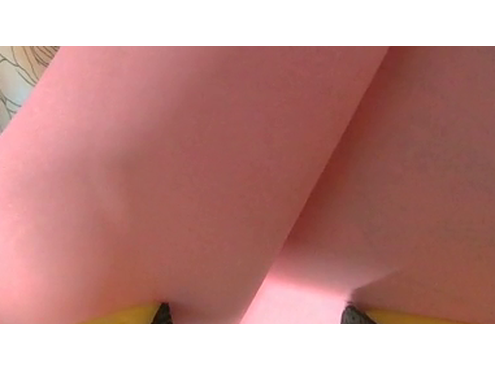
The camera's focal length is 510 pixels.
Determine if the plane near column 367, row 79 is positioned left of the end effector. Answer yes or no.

No.

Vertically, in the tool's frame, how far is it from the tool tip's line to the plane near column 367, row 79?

The vertical component of the plane near column 367, row 79's offset from the gripper axis, in the wrist image, is 4.9 centimeters up.

